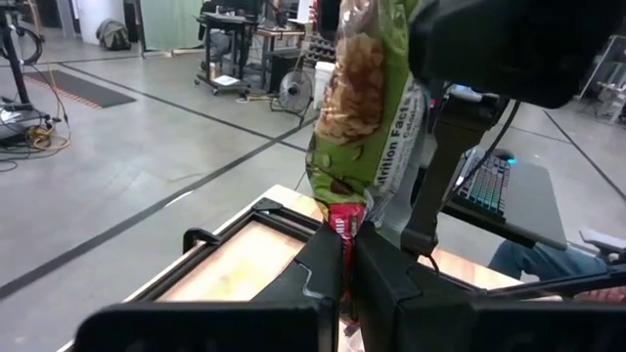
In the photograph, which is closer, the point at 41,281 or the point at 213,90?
the point at 41,281

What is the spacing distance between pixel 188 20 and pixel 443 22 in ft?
18.455

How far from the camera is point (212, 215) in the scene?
2.070m

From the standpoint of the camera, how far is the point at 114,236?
1786mm

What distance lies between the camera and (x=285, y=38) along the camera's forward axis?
4.267 m

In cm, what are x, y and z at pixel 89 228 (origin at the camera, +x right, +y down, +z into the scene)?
(-130.5, 28.5, 180.9)

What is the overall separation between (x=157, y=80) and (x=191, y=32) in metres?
1.146

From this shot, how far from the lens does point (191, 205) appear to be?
212.7 centimetres

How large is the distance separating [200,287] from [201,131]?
2.789 meters

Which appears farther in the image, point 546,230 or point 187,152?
point 187,152

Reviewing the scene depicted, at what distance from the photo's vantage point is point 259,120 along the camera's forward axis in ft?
11.859

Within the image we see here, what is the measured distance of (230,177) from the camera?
2.507 metres

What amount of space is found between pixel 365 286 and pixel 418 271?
0.054ft

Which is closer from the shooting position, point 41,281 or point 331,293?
point 331,293

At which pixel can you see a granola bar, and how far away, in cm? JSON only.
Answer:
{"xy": [364, 109], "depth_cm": 9.1}

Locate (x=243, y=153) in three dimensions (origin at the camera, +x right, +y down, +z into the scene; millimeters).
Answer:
(-662, -236, 2887)

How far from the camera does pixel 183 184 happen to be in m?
2.327

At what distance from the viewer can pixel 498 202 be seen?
894 millimetres
